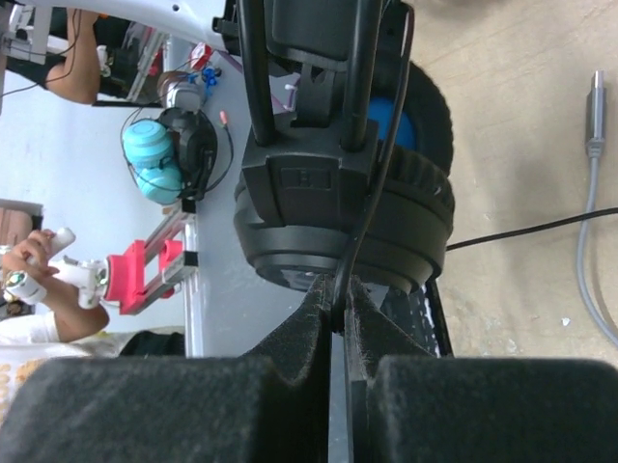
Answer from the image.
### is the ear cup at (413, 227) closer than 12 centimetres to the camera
No.

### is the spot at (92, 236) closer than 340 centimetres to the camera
Yes.

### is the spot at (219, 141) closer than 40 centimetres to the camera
No.

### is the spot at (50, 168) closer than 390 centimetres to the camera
Yes.

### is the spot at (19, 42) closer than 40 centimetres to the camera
No.

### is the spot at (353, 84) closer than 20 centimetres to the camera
Yes.

